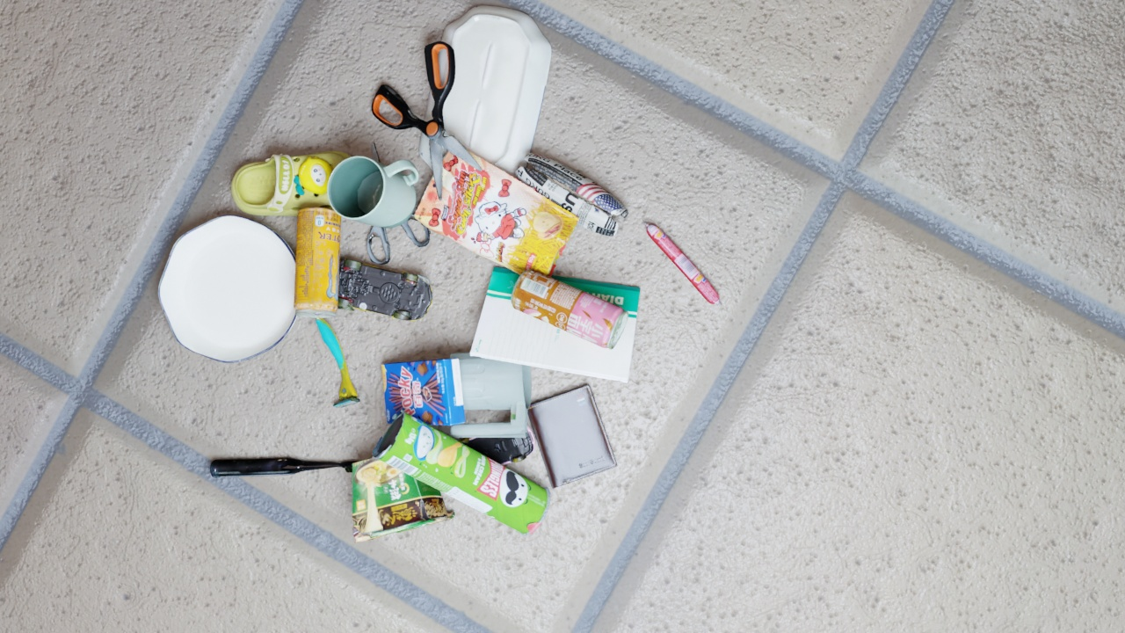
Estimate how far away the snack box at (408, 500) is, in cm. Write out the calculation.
Edge pixels: (352, 513), (453, 513)
Actual size across the line of sight ≈ 13.8 cm
Apparent size = 453 − 352 = 101 px
Focal length ≈ 810 px
Distance from the camera = focal length × actual size / apparent size = 810 × 13.8 / 101 = 110.7 cm
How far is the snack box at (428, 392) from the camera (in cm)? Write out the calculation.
Edge pixels: (384, 392), (462, 392)
Actual size across the line of sight ≈ 10.5 cm
Apparent size = 462 − 384 = 78 px
Distance from the camera = focal length × actual size / apparent size = 810 × 10.5 / 78 = 109.0 cm
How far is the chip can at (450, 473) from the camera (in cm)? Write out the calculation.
Edge pixels: (385, 432), (542, 518)
Actual size across the line of sight ≈ 23.5 cm
Apparent size = √((542 − 385)² + (518 − 432)²) = 179 px
Distance from the camera = focal length × actual size / apparent size = 810 × 23.5 / 179 = 106.3 cm
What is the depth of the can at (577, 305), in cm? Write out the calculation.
Edge pixels: (514, 285), (622, 331)
Actual size across the line of sight ≈ 15.2 cm
Apparent size = √((622 − 514)² + (331 − 285)²) = 117 px
Distance from the camera = focal length × actual size / apparent size = 810 × 15.2 / 117 = 105.2 cm
